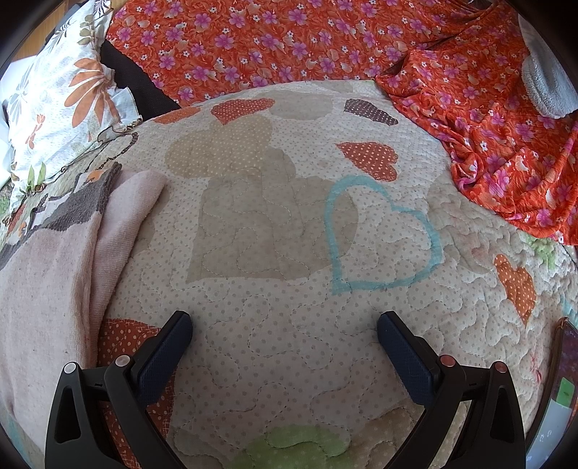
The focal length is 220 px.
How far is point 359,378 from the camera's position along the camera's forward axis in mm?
89

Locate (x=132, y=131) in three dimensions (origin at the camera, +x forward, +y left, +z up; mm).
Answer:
(259, 246, 189)

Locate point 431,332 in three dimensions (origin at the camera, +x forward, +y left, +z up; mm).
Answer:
(97, -80, -46)

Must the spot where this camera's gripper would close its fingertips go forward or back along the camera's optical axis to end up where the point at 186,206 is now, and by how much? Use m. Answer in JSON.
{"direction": "forward", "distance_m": 0.026}

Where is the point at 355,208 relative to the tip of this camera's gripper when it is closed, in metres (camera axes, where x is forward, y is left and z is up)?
(0.020, -0.047, 0.065)

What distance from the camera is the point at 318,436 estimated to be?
0.07 meters

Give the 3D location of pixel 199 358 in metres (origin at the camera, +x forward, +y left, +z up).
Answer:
(0.096, 0.043, -0.055)

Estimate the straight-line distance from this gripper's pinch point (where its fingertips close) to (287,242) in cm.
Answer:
4.1

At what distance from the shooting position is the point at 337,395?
8.5 cm

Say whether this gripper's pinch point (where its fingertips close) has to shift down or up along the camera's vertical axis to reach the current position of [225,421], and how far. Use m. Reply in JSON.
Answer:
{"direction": "down", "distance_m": 0.043}

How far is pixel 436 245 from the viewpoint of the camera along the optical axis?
12.8 cm

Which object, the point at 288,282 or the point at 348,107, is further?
the point at 348,107

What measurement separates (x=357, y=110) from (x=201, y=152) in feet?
0.64

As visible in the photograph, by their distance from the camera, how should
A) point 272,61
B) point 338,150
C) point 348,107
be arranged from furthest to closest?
point 272,61
point 348,107
point 338,150

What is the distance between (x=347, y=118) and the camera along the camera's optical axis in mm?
220

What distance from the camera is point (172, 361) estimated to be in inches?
3.20

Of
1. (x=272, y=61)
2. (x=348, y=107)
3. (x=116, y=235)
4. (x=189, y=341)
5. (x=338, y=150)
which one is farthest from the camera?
(x=272, y=61)

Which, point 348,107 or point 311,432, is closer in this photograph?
point 311,432

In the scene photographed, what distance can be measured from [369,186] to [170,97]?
417mm

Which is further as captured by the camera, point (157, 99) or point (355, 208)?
point (157, 99)

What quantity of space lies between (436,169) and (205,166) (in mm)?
224

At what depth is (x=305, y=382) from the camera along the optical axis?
0.295ft

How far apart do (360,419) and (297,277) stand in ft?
0.27

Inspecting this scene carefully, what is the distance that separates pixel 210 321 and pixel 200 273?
3.1 centimetres

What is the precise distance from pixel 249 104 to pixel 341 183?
193 millimetres

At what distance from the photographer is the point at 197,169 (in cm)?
17.9

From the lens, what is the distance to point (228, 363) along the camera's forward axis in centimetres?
9.5
